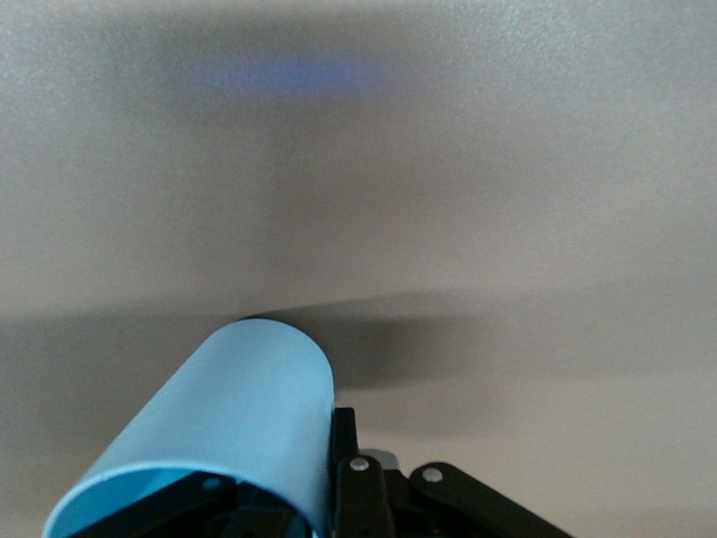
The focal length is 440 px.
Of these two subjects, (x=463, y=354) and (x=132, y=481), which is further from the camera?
(x=463, y=354)

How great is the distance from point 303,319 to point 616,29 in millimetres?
140

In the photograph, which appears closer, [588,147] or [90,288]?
[588,147]

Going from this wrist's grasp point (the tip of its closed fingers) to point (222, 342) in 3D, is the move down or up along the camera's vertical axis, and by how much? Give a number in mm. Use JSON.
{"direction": "up", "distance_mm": 34}

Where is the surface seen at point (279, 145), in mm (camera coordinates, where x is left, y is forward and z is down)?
(27, 141, -41)

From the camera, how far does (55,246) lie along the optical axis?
16.1 cm

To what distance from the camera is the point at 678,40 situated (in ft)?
0.404

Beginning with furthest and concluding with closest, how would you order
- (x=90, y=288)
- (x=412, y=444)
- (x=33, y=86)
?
(x=412, y=444)
(x=90, y=288)
(x=33, y=86)

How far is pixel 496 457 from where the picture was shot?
20.7 cm

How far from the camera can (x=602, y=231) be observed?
5.94 inches

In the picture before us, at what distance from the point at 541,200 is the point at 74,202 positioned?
16.3cm

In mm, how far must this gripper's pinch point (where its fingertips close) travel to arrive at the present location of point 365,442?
48

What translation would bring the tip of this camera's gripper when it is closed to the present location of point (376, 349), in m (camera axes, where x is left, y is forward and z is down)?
(-0.017, 0.015, -0.027)

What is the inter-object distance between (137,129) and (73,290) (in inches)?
2.93

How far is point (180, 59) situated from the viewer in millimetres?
130

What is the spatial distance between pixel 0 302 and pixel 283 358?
0.405ft

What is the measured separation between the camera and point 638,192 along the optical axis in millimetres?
144

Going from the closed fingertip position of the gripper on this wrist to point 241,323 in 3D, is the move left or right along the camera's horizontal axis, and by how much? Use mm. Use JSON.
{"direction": "left", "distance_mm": 36}

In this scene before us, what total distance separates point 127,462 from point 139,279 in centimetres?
8.3

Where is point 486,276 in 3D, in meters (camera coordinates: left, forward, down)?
(-0.047, 0.161, 0.002)

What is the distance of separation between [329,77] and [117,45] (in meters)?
0.065

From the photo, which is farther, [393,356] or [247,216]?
[393,356]

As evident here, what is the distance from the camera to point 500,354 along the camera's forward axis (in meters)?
0.178

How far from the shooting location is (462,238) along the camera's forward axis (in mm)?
154

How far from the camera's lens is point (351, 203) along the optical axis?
15.0 centimetres

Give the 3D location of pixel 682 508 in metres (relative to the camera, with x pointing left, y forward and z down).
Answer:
(-0.164, 0.219, 0.121)

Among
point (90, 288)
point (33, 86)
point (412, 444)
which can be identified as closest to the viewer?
point (33, 86)
